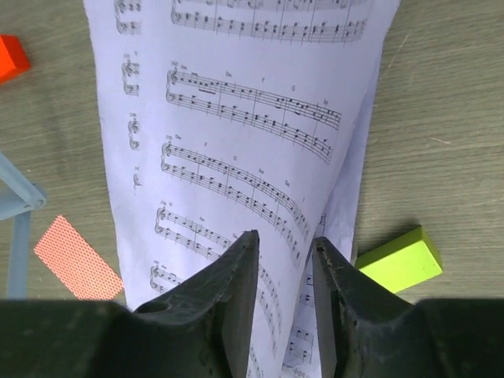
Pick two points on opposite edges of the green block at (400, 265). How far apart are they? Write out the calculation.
True size ≈ 2.9 cm
Edge pixels: (389, 242), (410, 285)
Size in pixels = √((410 - 389)² + (285 - 242)²) = 48 px
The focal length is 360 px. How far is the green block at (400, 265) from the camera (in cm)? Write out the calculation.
Distance from the camera = focal length · true size / size in pixels = 360 · 2.9 / 48 = 21.8 cm
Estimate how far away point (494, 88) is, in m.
0.201
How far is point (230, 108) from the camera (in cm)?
23.8
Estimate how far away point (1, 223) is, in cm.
35.0
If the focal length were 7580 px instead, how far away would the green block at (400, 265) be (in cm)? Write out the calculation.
Distance from the camera = focal length · true size / size in pixels = 7580 · 2.9 / 48 = 458.0 cm
